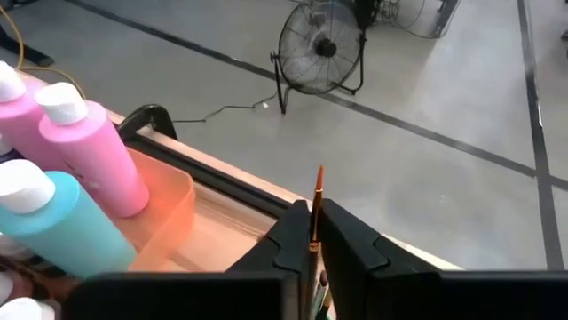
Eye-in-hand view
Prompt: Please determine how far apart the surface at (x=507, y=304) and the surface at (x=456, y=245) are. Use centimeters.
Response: 151.6 centimeters.

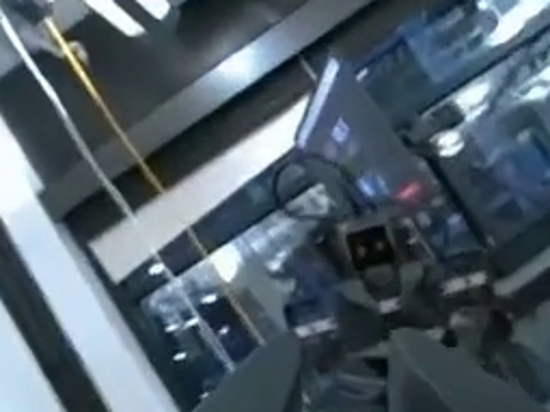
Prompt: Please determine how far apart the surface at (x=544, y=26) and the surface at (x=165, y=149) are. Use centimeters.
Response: 219.0 centimeters.

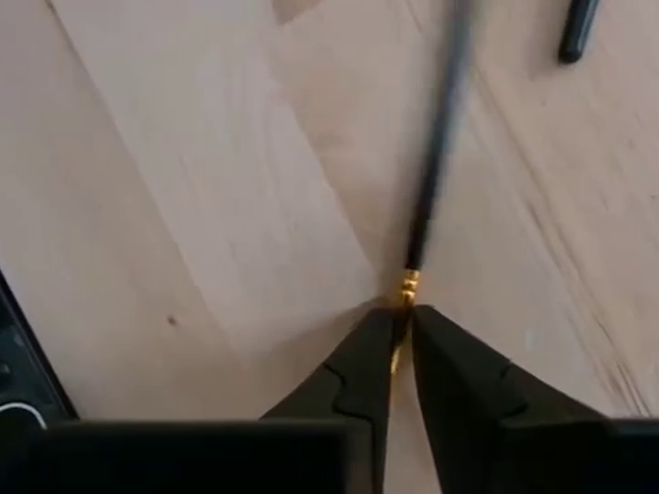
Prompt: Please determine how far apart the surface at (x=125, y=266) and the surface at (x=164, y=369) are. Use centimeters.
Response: 1.9 centimeters.

